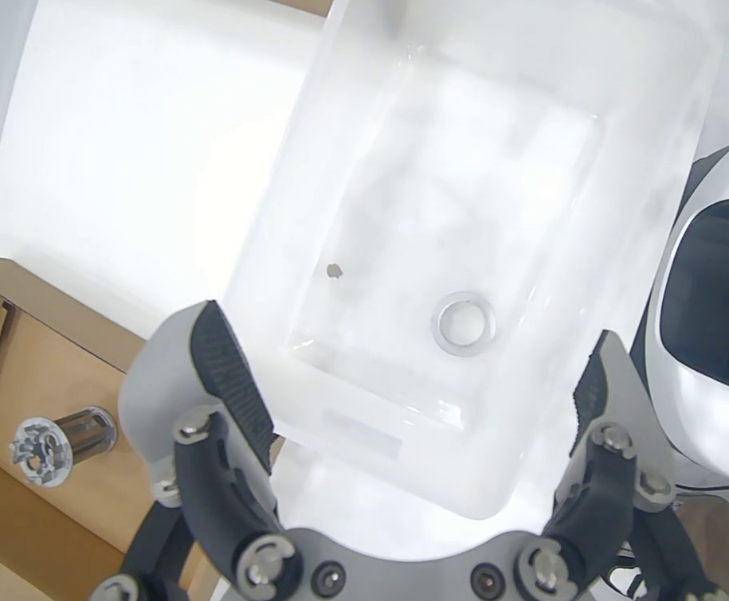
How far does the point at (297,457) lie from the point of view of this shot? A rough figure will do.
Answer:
319 millimeters
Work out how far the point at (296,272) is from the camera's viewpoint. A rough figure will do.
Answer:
311 millimeters
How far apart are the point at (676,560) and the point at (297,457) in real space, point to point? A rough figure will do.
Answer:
291 millimeters
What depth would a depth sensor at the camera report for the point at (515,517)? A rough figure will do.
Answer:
302 millimeters
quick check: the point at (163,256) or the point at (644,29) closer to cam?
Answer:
the point at (644,29)
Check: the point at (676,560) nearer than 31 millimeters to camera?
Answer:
no
